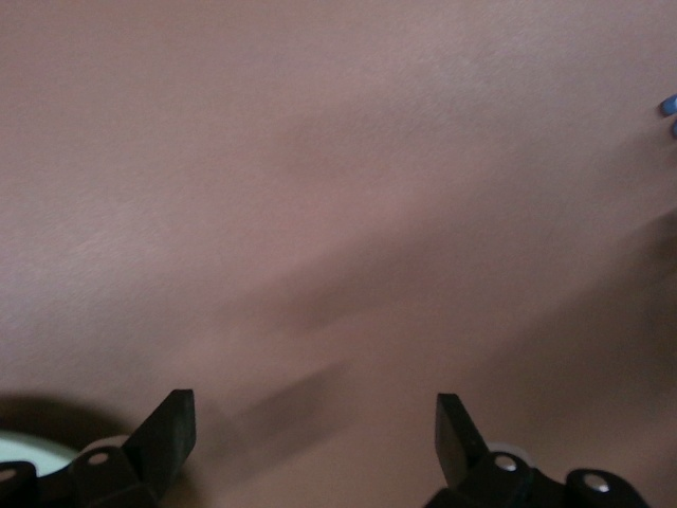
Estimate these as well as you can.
[INFO] farther from camera (the spot at pixel (575, 323) vs the spot at pixel (313, 128)): The spot at pixel (575, 323)
[INFO] the spot at pixel (164, 297) depth (from camera): 0.209 m
[INFO] the spot at pixel (299, 386) to the spot at pixel (337, 187) dist: 0.110 m
[INFO] range the spot at pixel (313, 128) to the spot at pixel (284, 187): 0.033 m
